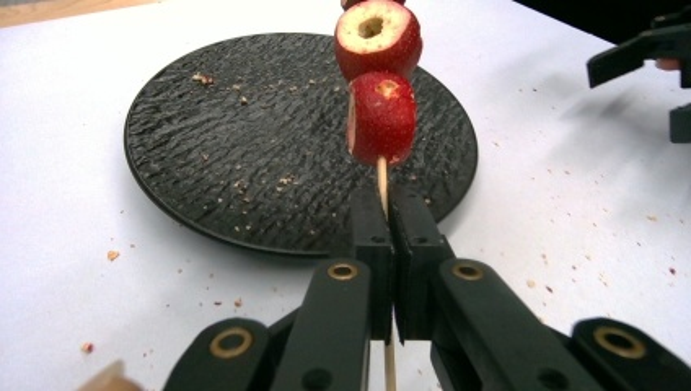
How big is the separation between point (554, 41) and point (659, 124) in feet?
0.481

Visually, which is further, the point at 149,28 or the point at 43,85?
the point at 149,28

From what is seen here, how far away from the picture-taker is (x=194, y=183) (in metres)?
0.178

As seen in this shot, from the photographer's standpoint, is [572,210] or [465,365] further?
[572,210]

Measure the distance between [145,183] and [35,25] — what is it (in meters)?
0.239

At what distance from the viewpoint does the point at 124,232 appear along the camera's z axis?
0.174m

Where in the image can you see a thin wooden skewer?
[380,184]

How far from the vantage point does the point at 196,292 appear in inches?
6.25

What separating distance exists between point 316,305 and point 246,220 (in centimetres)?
11.2

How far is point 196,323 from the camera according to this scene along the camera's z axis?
0.150 meters

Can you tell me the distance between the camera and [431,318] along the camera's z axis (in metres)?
0.076

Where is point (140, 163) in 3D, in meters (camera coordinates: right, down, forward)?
(-0.102, -0.016, 0.175)

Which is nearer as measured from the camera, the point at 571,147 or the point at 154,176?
the point at 154,176

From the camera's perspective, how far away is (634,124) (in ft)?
0.977

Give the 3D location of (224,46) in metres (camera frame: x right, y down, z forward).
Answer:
(-0.089, -0.110, 0.259)

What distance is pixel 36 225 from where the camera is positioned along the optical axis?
0.171 meters

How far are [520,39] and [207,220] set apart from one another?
15.11 inches

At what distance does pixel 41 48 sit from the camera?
26.8cm
